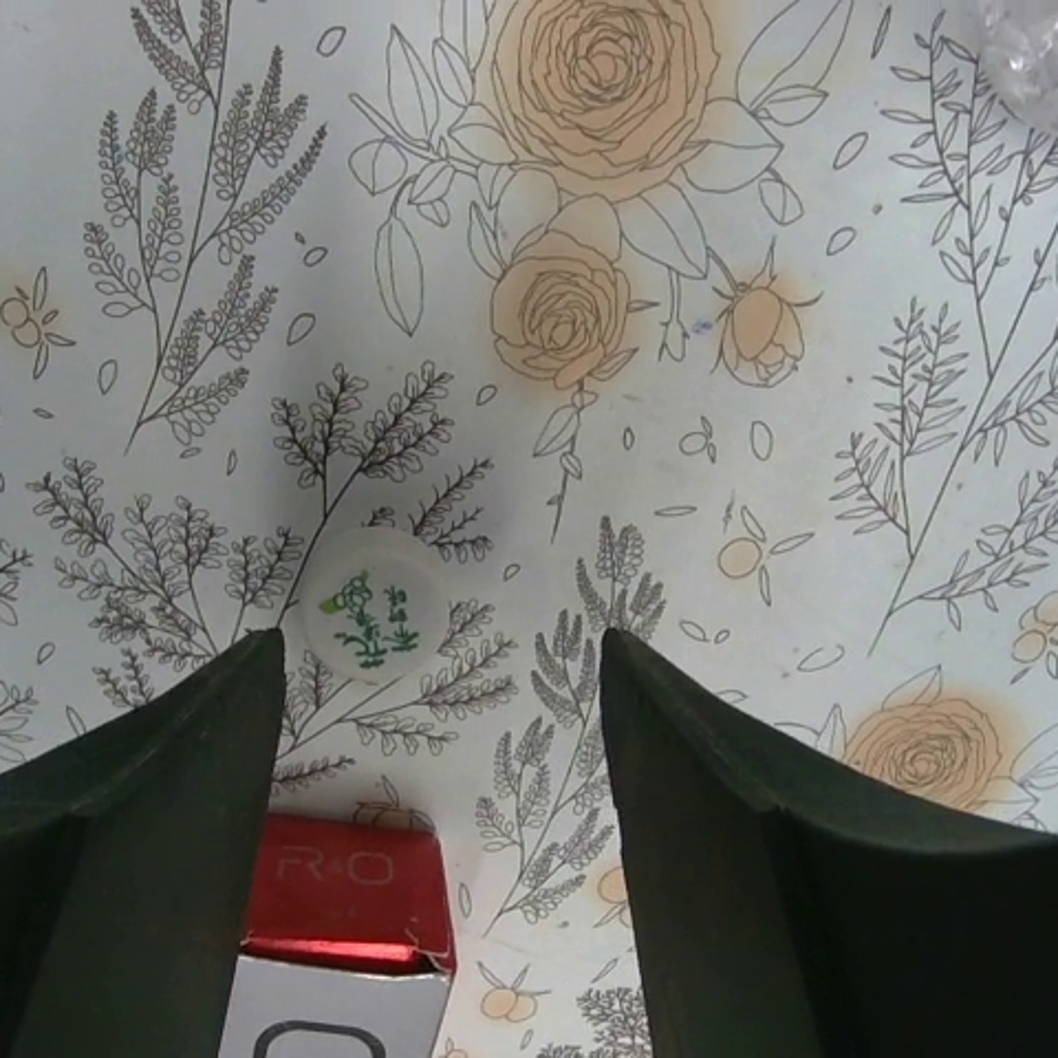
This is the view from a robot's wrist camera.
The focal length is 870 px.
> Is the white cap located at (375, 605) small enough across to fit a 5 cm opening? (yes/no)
Yes.
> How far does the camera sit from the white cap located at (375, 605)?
18.1 cm.
